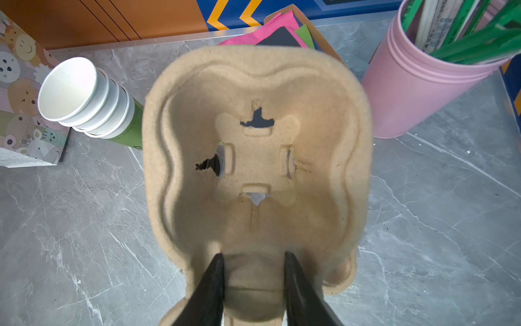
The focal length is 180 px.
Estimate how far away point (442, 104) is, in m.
0.216
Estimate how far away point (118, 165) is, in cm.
38.6
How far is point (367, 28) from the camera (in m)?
0.371
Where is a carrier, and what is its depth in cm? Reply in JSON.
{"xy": [254, 163], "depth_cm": 12.8}
